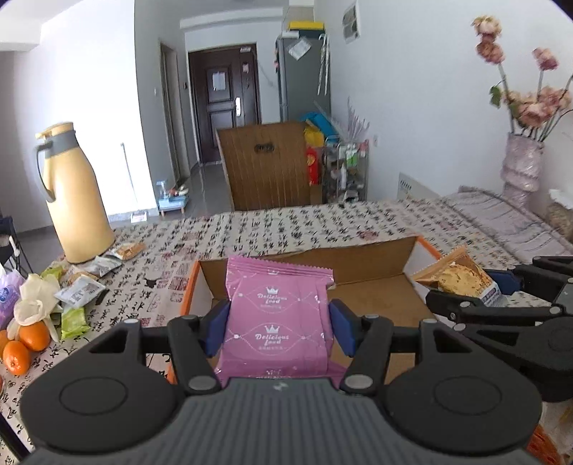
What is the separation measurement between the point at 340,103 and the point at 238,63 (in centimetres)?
246.8

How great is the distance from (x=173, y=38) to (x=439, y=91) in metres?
3.75

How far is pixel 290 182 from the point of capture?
1.18 meters

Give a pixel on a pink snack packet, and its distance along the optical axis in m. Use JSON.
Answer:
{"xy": [277, 315], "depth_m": 0.135}

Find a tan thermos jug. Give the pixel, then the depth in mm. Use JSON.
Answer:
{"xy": [77, 200], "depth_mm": 435}

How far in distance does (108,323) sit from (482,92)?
50.33 inches

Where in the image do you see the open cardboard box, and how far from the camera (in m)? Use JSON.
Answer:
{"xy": [371, 264], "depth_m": 0.378}

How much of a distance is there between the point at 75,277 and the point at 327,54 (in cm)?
300.7

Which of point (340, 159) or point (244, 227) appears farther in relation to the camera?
point (340, 159)

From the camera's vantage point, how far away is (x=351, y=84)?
1990 mm

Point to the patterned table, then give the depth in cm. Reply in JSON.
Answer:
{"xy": [286, 224], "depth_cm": 57.4}

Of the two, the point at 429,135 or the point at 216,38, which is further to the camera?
the point at 216,38

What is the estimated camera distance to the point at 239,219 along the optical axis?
616 mm

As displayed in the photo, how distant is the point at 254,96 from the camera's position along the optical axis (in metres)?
4.06

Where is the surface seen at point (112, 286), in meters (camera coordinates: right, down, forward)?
(-0.301, 0.084, 0.404)

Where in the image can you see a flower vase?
[521, 171]

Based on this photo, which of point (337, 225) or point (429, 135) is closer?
point (337, 225)

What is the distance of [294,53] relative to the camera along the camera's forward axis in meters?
2.37

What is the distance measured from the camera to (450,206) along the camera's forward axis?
61.8cm

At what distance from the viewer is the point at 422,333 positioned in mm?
82

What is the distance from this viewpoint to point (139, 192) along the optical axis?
2.48 m

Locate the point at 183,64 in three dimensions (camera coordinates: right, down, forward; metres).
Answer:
(-1.570, -2.788, 3.399)
